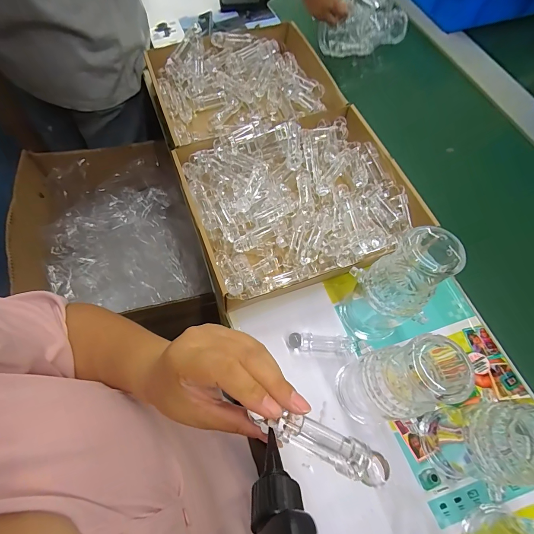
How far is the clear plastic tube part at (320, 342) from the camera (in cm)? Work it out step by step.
Edges: (285, 340), (355, 347)
Physical size ≈ 9.3 cm
Size in pixels = √((355 − 285)² + (347 − 340)²) = 70 px
Focal length ≈ 320 px
Distance from the camera = focal length × physical size ÷ size in pixels = 320 × 9.3 ÷ 70 = 42.5 cm
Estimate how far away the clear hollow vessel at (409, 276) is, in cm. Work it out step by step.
Edges: (345, 331), (454, 235)
Physical size ≈ 16.9 cm
Size in pixels = √((454 − 345)² + (331 − 235)²) = 145 px
Distance from the camera = focal length × physical size ÷ size in pixels = 320 × 16.9 ÷ 145 = 37.3 cm
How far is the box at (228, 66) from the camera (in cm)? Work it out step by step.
Edges: (156, 97), (318, 58)
Physical size ≈ 31.1 cm
Size in pixels = √((318 − 156)² + (97 − 58)²) = 167 px
Distance from the camera = focal length × physical size ÷ size in pixels = 320 × 31.1 ÷ 167 = 59.6 cm
